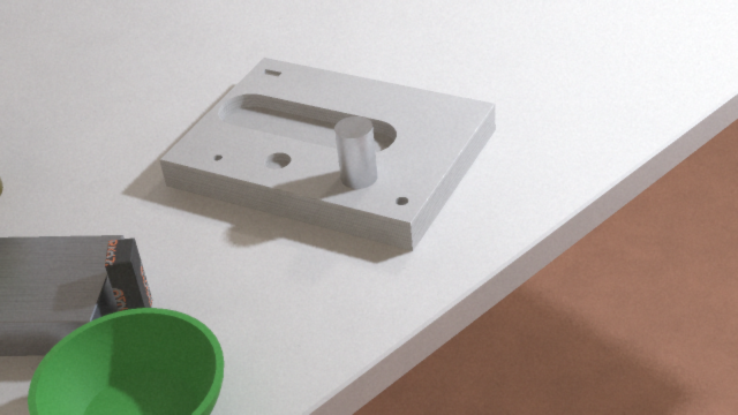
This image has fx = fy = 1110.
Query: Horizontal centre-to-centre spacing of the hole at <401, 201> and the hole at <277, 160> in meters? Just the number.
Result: 0.103
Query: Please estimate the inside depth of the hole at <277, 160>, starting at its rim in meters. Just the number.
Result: 0.007
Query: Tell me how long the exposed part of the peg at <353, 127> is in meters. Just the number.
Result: 0.042
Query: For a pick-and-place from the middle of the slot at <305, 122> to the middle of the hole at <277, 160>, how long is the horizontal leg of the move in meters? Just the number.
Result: 0.049
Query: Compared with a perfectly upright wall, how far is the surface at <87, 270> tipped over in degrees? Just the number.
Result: 90
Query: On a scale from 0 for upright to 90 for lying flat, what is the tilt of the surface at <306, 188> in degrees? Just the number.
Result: 90
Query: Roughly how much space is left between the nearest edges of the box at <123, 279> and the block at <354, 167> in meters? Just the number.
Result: 0.105
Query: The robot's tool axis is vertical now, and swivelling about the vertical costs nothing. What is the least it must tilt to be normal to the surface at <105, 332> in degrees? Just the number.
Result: 72
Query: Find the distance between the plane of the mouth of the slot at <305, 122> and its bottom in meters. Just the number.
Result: 0.012
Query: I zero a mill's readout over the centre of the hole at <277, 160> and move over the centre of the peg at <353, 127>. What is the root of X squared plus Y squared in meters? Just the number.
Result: 0.064
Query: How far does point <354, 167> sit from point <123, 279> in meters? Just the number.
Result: 0.170
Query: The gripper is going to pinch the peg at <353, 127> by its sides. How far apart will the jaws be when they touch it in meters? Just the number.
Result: 0.025
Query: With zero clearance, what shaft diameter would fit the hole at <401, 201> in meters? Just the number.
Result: 0.009
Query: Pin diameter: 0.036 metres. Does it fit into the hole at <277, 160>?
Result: No.
